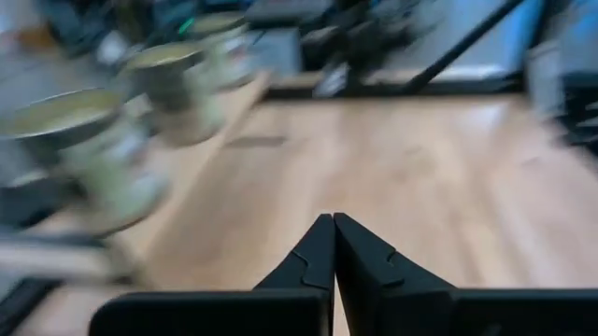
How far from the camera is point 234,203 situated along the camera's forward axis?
466mm

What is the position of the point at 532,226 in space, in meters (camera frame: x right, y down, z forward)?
(0.285, 0.068, 0.370)

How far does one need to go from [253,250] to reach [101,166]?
0.731ft

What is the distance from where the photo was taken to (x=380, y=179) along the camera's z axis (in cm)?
47.5

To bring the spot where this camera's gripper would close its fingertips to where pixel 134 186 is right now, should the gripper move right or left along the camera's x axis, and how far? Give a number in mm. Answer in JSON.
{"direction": "left", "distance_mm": 134}

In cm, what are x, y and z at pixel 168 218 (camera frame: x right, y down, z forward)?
(-10.3, 3.7, 23.4)

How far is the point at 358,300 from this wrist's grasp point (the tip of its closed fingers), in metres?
0.04

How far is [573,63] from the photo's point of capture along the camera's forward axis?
2.015 ft

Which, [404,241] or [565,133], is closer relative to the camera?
[404,241]

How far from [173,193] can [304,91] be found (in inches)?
21.73

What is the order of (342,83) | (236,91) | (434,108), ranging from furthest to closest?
(342,83)
(434,108)
(236,91)

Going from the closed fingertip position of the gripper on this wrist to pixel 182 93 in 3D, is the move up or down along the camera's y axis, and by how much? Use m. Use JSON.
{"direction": "up", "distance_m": 0.096}

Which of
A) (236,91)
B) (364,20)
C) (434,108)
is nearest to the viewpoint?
(236,91)

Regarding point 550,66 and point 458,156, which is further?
point 550,66

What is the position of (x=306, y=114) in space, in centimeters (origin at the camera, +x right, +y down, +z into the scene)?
(1.0, -12.7, 68.0)

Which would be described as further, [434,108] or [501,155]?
[434,108]

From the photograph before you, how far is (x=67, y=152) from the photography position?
0.19 meters

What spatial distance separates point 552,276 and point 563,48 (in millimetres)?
530

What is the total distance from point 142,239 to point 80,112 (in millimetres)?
107

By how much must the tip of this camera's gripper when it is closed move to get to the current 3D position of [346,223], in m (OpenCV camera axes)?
(0.004, -0.003, -0.015)

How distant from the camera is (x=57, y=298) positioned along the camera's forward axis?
1.182 ft

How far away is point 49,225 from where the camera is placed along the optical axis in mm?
241

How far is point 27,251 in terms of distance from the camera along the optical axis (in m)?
0.22

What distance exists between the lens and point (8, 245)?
0.23 meters

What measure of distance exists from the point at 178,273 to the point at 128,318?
14.70 inches

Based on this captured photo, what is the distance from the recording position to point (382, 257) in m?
0.07

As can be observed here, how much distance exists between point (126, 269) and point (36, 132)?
105 mm
